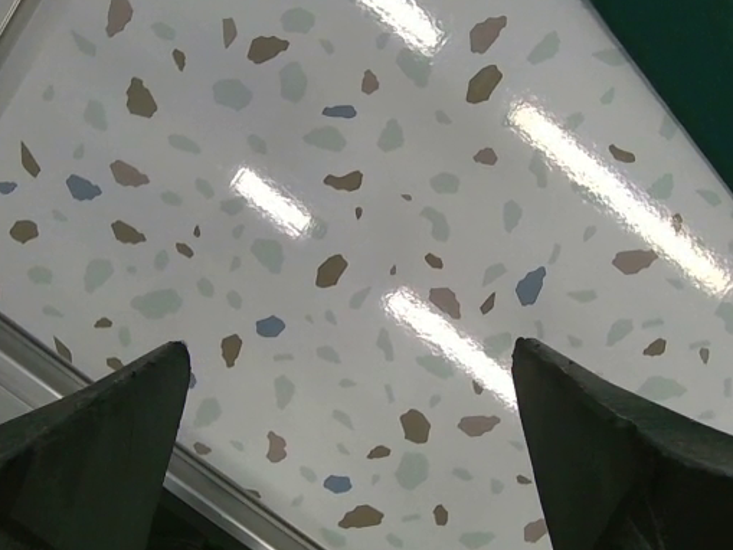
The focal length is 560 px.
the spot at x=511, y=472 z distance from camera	0.312 metres
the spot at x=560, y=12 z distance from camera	0.251 metres
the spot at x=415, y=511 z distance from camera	0.323 metres
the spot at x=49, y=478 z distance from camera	0.086 metres
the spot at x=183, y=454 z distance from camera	0.328 metres
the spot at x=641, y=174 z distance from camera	0.266 metres
